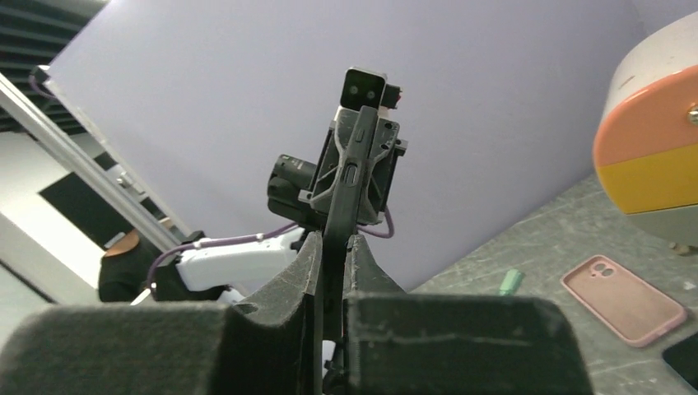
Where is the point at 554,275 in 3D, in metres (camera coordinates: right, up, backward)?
(0.331, -0.132, -0.590)

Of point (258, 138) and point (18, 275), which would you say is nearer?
point (258, 138)

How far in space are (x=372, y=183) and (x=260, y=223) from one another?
59.7 centimetres

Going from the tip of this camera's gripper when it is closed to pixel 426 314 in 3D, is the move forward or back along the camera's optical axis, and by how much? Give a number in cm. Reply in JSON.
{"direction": "back", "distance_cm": 11.6}

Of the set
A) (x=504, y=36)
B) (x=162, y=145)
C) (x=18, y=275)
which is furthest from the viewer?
(x=18, y=275)

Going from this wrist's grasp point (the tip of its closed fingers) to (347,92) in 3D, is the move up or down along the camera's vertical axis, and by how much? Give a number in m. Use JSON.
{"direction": "up", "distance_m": 0.123}

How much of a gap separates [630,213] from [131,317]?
571 mm

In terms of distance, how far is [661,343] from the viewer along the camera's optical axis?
1.351 feet

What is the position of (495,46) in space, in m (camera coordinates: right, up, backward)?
(0.267, 0.284, -0.676)

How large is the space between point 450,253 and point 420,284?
106 mm

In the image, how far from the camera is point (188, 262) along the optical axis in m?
0.482

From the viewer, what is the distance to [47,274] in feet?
9.451

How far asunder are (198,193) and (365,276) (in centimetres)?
81.6

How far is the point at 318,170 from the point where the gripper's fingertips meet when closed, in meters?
0.208

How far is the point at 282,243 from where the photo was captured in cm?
45.8

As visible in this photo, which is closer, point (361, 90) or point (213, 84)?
point (361, 90)

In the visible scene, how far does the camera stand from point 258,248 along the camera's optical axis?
46.3cm

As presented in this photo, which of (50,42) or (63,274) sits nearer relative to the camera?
(50,42)

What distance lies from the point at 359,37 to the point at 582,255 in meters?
0.554

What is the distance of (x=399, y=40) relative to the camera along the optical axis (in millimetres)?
679

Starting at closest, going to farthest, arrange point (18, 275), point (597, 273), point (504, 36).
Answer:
point (597, 273), point (504, 36), point (18, 275)

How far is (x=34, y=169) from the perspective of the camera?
3.184m

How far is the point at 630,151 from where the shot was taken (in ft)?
1.355

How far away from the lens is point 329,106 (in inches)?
29.09

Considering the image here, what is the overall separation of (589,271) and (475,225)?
26.8 centimetres

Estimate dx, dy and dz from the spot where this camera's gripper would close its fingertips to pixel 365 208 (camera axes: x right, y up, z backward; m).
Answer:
(0.014, 0.009, -0.125)

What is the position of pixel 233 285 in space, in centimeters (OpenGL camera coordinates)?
(-19.0, -13.9, -55.3)
